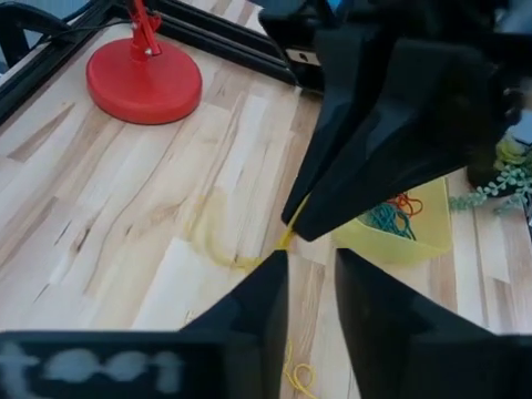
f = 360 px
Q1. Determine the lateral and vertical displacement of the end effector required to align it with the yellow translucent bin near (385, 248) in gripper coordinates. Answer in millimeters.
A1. right: 108 mm; down: 138 mm

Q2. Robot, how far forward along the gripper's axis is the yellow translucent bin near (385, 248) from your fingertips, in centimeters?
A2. 28.0 cm

